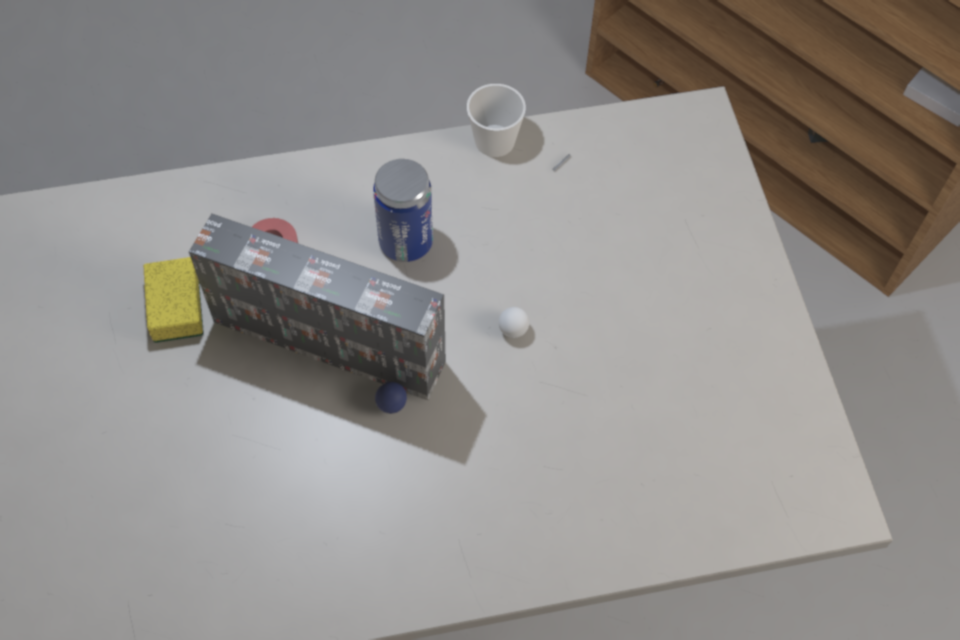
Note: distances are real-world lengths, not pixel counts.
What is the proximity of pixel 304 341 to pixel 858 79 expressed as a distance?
131.4cm

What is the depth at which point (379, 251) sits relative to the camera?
169.3cm

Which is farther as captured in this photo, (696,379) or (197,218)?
(197,218)

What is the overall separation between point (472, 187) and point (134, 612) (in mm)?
716

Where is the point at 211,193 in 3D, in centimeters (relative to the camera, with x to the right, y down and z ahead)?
(-37.2, -17.5, 173.5)

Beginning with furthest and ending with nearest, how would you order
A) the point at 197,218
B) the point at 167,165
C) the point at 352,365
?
the point at 167,165
the point at 197,218
the point at 352,365

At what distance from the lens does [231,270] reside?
1482 mm

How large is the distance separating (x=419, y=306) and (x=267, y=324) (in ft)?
0.766

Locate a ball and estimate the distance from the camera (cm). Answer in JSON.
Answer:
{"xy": [513, 322], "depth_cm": 160.0}

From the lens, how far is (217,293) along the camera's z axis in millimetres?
1553

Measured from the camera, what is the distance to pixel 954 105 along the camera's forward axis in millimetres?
2301

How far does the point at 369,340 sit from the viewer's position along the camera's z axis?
59.06 inches

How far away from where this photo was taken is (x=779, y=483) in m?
1.538

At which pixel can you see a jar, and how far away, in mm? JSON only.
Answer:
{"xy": [403, 210], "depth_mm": 1575}

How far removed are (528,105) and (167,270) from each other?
1.477m

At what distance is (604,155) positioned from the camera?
1775 millimetres

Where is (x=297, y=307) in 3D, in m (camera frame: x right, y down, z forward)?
(-0.218, -0.015, 1.499)

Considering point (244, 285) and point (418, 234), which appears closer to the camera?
point (244, 285)

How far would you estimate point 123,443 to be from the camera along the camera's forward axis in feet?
5.092
